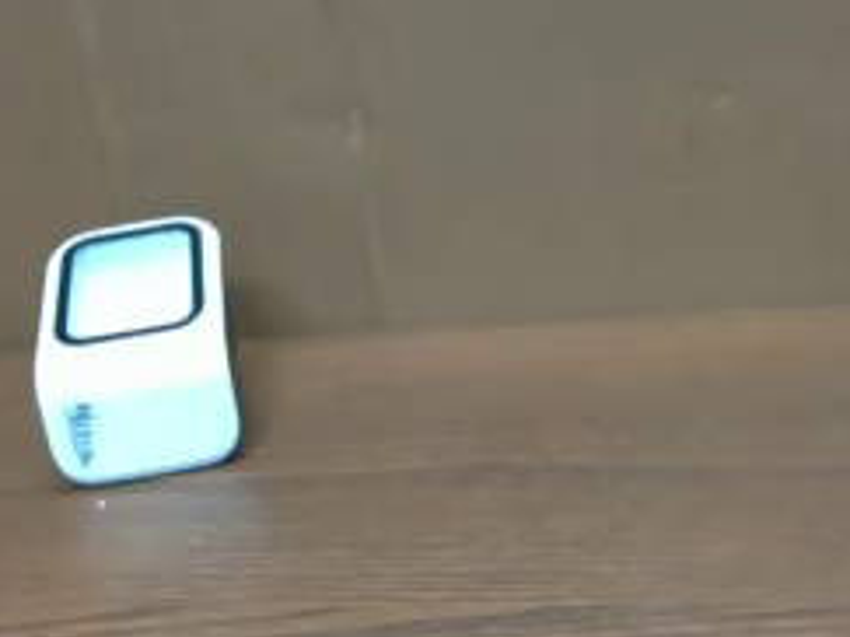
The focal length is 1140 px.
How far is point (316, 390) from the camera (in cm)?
59.5
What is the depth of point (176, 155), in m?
0.63
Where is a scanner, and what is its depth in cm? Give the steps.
Pixel: (138, 351)
Opposite edges: (36, 364), (230, 339)
Size in the image = √((230 - 36)² + (364 - 339)²) = 196 px
Physical size ≈ 8.7 cm
Depth = focal length · physical size / size in the image = 1140 · 8.7 / 196 = 50.6 cm
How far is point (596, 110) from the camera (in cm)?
58.1
